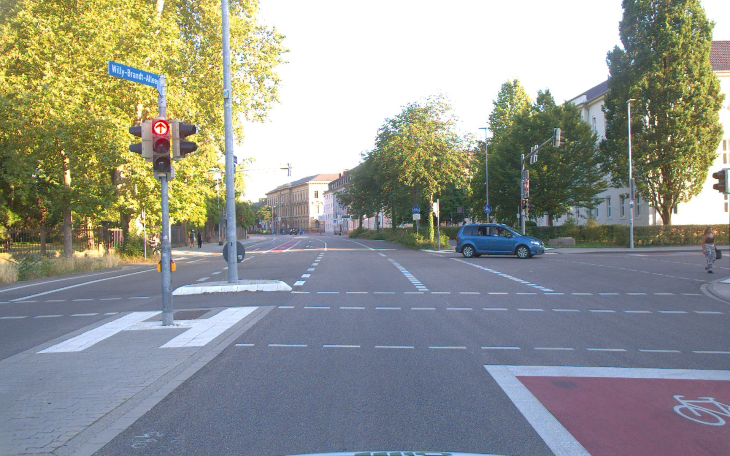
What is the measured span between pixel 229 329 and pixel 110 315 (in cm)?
378

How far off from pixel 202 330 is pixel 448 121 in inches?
1394

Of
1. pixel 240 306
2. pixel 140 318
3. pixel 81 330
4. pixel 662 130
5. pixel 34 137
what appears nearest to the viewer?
pixel 81 330

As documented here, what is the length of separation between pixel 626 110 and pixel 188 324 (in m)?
38.8

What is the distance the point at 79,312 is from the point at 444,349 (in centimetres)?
842

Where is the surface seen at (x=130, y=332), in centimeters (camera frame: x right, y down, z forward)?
(-371, 159, 947)

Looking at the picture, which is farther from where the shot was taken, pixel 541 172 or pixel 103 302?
pixel 541 172

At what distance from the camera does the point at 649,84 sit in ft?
129

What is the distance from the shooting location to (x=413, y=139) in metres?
42.1

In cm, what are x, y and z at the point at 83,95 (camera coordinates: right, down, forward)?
(-1172, -498, 2501)

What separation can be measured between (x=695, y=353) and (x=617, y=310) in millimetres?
4104

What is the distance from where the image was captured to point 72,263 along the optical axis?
1038 inches

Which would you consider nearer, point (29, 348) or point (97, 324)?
point (29, 348)

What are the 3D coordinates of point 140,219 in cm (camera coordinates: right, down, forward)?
(-1399, -27, 3735)

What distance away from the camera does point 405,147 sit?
4309cm

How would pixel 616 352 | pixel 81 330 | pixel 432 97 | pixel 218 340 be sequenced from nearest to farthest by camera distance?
pixel 616 352 < pixel 218 340 < pixel 81 330 < pixel 432 97

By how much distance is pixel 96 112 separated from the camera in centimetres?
2883

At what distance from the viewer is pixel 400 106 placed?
164 feet

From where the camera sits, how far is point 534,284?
1726 centimetres

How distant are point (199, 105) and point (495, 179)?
23748 millimetres

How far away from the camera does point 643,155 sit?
1589 inches

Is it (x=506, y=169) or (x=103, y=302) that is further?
(x=506, y=169)

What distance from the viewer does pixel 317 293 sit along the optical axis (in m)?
14.6
